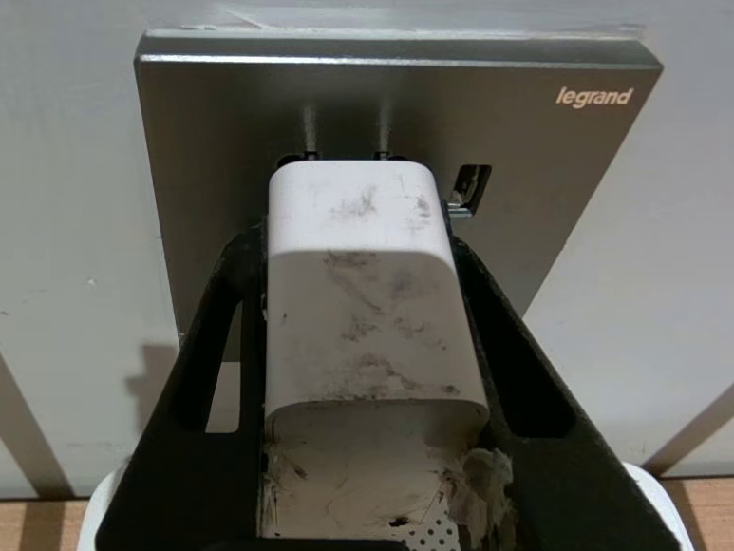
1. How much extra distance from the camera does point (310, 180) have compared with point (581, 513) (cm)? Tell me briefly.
3.6 centimeters behind.
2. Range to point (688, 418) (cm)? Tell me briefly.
Looks like 25.0 centimeters.
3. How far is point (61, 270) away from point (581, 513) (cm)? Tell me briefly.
About 12.7 centimeters.
